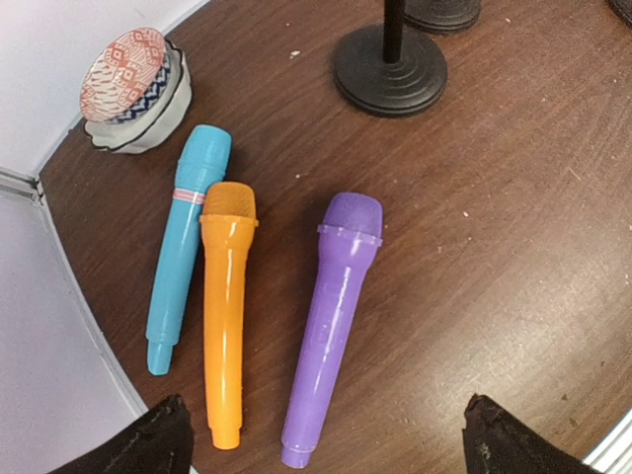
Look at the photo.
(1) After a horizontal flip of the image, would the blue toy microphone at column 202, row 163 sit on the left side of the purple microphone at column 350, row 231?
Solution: no
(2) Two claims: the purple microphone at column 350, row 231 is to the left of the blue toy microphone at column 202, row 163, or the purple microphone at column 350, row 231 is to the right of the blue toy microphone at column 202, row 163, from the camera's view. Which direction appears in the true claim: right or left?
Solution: right
